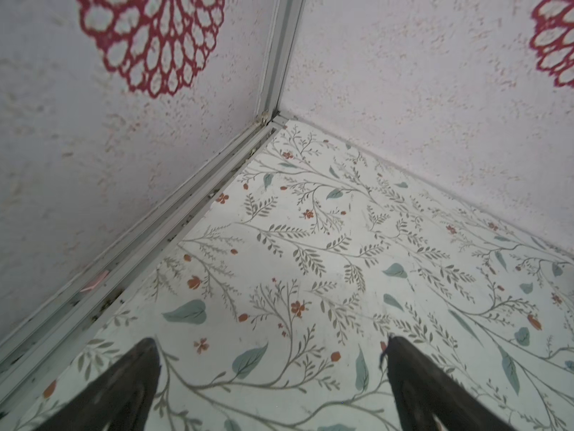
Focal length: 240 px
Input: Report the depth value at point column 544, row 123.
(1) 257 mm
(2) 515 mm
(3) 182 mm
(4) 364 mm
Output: 4
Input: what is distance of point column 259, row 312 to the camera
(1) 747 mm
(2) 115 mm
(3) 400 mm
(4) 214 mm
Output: 4
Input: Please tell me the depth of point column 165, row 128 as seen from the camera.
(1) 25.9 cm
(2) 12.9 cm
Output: 1
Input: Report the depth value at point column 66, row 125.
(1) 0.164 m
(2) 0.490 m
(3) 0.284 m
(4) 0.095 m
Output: 1
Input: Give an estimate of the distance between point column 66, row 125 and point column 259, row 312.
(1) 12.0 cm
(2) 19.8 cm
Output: 2
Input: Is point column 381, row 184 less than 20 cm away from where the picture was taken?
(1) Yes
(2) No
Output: 2
